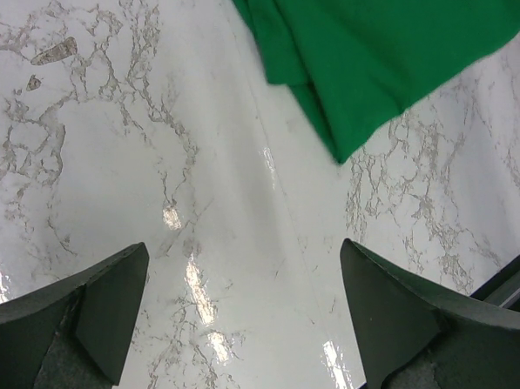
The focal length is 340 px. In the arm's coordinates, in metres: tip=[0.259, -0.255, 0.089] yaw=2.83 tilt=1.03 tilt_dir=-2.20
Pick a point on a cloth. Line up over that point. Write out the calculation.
Cloth: pixel (356, 60)
Going straight down, the gripper lands at: (187, 246)
Error right in the picture: about 0.116 m
Error up in the picture: about 0.135 m
Picture right, in the arm's axes = (cos(yaw), sin(yaw)) = (cos(2.83), sin(2.83)) = (-0.952, 0.307)
Picture up, in the arm's axes = (-sin(yaw), cos(yaw)) = (-0.307, -0.952)
Move = error right * picture right + error up * picture up = 0.116 * (-0.952, 0.307) + 0.135 * (-0.307, -0.952) = (-0.152, -0.093) m
Goal = tip + move = (0.259, -0.255) + (-0.152, -0.093) = (0.107, -0.348) m
Distance to move = sqrt((-0.152)^2 + (-0.093)^2) = 0.178 m
Already lined up (within 0.02 m)? 0.178 >= 0.02, so no
